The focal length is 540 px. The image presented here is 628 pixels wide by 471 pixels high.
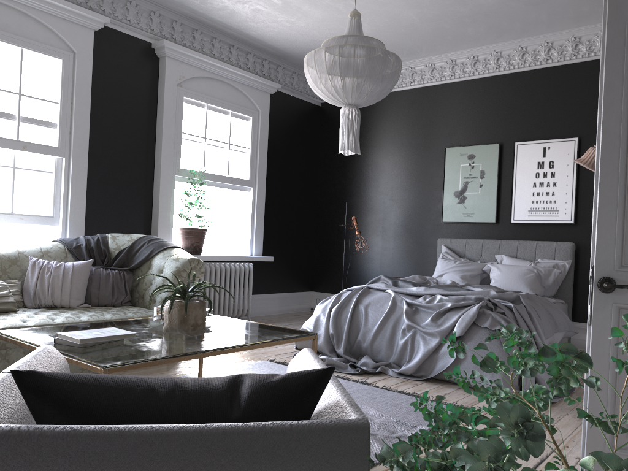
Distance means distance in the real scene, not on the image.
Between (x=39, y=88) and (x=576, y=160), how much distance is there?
572 cm

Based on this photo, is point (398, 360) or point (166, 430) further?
point (398, 360)

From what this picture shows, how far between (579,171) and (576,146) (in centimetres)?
31

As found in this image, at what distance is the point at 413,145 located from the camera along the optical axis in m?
8.10

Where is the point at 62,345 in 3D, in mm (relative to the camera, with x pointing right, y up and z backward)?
(-1218, -481, -2638)

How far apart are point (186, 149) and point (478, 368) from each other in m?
4.51

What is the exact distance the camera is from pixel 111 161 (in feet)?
20.5

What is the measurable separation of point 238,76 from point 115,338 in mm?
5496

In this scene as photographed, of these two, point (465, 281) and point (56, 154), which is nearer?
point (56, 154)

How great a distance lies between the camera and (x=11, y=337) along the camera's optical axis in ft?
9.21

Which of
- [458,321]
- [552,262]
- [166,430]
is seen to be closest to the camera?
[166,430]

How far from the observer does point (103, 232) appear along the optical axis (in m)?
6.19

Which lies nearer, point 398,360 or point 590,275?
point 590,275

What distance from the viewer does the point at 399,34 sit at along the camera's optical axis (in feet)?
23.3

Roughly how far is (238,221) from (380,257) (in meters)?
2.24

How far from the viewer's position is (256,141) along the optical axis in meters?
7.90

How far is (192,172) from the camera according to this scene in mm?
7014

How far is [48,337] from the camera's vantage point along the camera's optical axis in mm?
2821

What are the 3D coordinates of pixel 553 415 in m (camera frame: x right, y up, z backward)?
(1.68, -1.18, -3.81)

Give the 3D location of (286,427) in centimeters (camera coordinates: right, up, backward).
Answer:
(-5, -31, -93)

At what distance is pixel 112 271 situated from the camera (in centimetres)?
516

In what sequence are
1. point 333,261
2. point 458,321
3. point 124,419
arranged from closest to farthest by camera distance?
point 124,419
point 458,321
point 333,261

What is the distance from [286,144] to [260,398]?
25.4 ft
